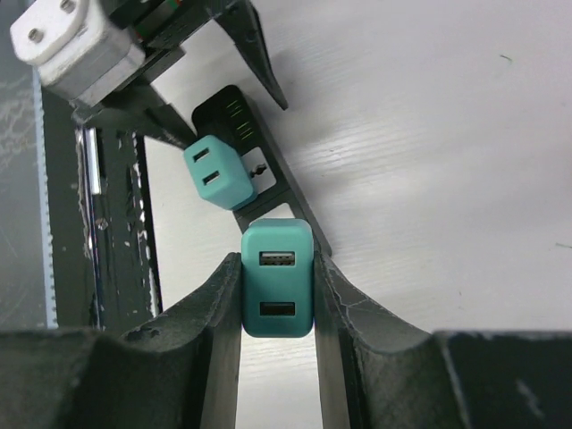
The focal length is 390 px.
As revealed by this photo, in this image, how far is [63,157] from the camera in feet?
1.289

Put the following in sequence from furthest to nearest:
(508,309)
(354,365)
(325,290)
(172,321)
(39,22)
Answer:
(508,309)
(39,22)
(325,290)
(172,321)
(354,365)

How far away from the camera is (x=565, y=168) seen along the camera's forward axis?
9.80 inches

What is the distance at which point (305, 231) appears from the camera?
0.134 m

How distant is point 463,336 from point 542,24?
0.315m

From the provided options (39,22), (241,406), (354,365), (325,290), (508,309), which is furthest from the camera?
(241,406)

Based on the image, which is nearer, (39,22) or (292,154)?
(39,22)

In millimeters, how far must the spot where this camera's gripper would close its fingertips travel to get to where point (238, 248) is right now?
172

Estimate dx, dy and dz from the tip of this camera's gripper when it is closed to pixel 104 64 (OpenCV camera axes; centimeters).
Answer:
(-7.6, -8.2, 1.7)

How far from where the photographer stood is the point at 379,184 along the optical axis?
28.7 centimetres

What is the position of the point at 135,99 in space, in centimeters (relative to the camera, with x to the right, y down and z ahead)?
(-10.2, -7.8, 26.1)

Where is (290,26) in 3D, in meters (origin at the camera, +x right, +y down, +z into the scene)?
(0.004, -0.161, 0.330)

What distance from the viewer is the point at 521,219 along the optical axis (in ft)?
0.830

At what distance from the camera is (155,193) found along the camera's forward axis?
353 millimetres

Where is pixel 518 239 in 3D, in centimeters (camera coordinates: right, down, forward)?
(15.2, 1.7, 25.2)

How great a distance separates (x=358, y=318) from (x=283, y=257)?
0.052 metres

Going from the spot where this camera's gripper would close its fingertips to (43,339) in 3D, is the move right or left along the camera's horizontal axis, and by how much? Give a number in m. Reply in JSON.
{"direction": "left", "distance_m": 0.019}

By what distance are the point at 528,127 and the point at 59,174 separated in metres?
0.417

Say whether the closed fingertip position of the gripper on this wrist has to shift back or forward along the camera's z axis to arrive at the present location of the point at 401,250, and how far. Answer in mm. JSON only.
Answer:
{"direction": "forward", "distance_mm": 125}

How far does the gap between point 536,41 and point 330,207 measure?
0.182 m

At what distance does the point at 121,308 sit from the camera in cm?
34.6

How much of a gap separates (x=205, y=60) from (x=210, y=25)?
0.113ft

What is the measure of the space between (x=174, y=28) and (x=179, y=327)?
0.195 metres

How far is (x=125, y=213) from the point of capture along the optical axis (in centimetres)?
36.0

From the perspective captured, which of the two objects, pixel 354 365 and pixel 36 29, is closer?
pixel 354 365

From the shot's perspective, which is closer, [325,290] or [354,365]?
[354,365]

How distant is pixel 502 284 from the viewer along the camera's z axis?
9.88 inches
